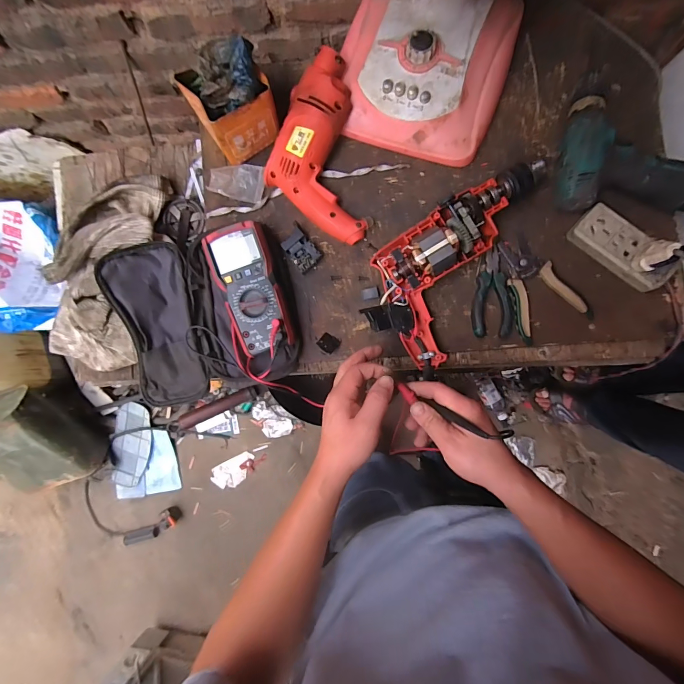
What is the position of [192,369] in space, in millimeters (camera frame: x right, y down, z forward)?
(-222, 41, 540)

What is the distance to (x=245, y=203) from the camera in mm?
558

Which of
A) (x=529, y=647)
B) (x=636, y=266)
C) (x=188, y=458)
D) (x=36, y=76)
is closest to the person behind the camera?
(x=529, y=647)

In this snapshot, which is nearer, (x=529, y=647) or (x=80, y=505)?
(x=529, y=647)

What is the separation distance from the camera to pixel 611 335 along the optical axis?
50.7cm

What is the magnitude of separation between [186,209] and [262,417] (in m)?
0.97

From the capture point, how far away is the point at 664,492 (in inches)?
48.38

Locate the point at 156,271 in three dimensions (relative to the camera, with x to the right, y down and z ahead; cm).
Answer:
(-27.2, -10.3, 53.1)

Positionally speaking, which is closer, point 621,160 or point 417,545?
point 417,545

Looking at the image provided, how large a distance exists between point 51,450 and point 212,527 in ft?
2.08

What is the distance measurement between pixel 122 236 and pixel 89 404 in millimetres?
1143

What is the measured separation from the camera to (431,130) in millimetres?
508

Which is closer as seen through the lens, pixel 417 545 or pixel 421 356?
pixel 417 545

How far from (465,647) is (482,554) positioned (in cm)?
10.1

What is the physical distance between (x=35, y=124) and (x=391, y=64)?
87.4 cm

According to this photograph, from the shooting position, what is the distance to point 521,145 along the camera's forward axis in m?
0.53

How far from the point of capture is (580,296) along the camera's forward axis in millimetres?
507

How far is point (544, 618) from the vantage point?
0.30m

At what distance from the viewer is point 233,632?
0.34 m

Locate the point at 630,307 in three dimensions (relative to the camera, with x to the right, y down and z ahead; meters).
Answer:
(0.401, -0.047, 0.504)

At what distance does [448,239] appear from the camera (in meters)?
0.47

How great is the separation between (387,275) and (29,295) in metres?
1.14

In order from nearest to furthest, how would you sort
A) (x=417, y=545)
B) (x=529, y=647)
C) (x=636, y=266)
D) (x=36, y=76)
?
(x=529, y=647) → (x=417, y=545) → (x=636, y=266) → (x=36, y=76)
